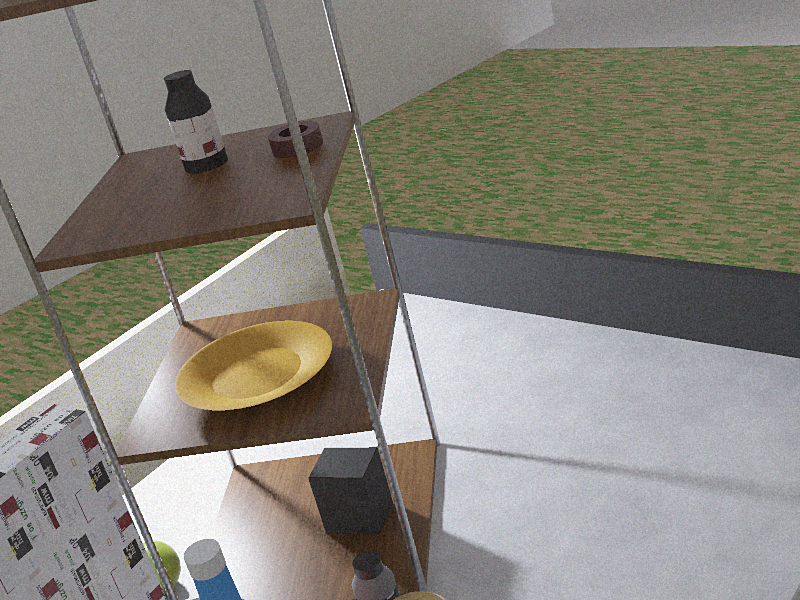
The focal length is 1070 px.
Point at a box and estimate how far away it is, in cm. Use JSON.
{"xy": [351, 490], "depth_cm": 125.2}
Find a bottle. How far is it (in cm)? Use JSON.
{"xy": [373, 578], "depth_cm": 111.0}
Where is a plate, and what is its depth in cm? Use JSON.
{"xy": [253, 365], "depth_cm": 121.8}
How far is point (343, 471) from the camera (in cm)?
125.6
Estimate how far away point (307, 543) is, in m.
1.293
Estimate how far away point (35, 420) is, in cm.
109.3
